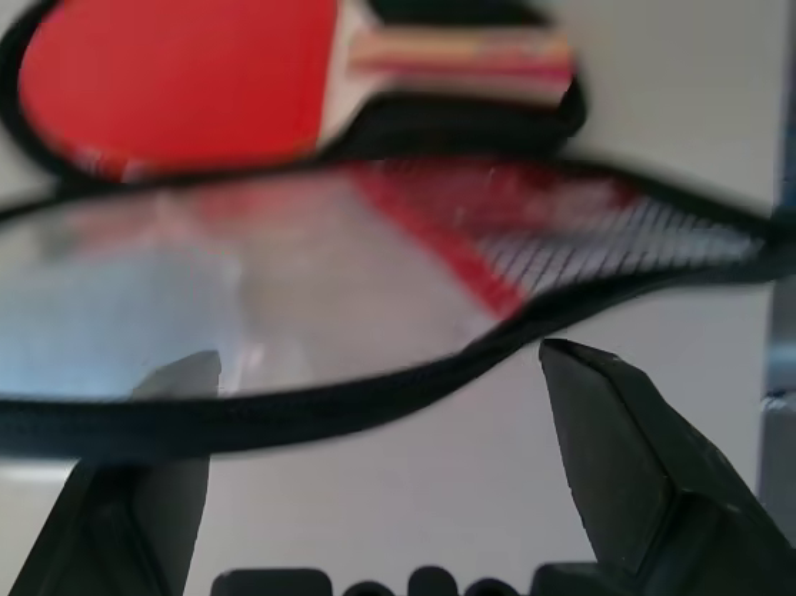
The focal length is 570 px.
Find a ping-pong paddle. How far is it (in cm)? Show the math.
Position in the image: (149, 85)
Opposite edges: (19, 89), (565, 89)
Apparent span = 565 - 19 = 546 px
True span ≈ 25.9 cm
Distance from the camera = focal length * true span / apparent span = 570 * 25.9 / 546 = 27.0 cm
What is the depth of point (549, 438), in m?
0.192
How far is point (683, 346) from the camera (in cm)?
21.1
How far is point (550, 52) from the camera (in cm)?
27.1
